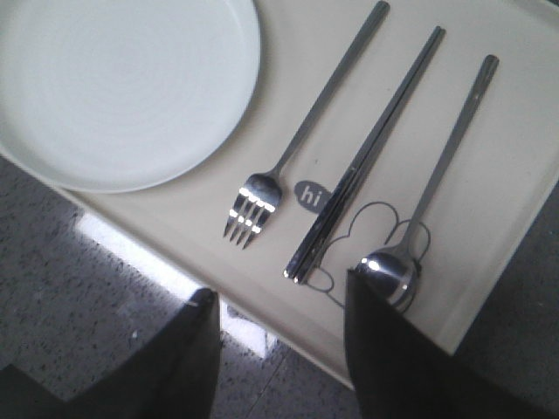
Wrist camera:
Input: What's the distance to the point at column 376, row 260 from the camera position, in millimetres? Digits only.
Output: 262
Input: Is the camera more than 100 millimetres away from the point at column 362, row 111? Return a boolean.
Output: true
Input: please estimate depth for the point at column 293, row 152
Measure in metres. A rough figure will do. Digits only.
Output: 0.28
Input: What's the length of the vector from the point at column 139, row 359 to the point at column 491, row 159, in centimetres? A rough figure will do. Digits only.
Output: 26
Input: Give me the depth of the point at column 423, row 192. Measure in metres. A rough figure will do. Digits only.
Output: 0.27
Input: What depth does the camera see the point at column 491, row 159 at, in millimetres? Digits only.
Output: 273
